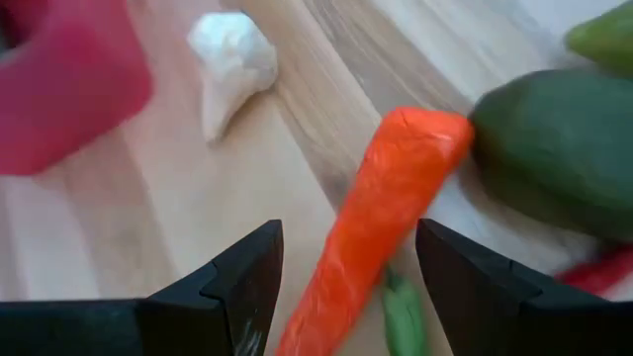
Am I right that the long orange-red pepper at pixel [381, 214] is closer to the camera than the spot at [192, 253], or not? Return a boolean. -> True
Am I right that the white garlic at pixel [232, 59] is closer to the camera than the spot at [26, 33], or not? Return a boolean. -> True
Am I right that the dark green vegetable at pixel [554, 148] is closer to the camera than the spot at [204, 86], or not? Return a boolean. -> True
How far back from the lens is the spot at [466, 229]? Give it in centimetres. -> ~13.9 centimetres
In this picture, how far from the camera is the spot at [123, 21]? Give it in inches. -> ~7.9 inches
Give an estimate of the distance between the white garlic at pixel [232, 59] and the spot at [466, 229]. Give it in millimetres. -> ~131 millimetres
